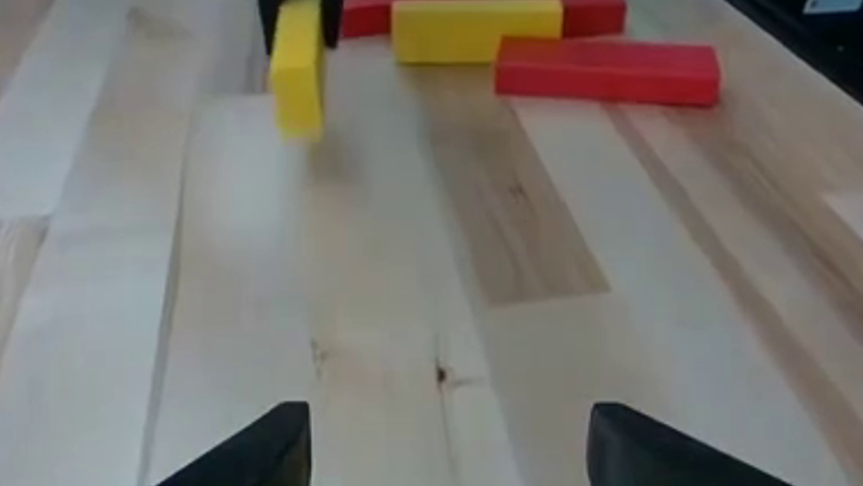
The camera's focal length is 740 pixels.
Prompt: The red block at x=596, y=69 never gets reached by a sideways scan starting at the image centre if the scan goes which way, left or right?
Response: Left

Prompt: If you numbered the red block at x=596, y=69 and the yellow block at x=449, y=30 from left to right, which would get number 1: the yellow block at x=449, y=30 or the red block at x=596, y=69?
Response: The yellow block

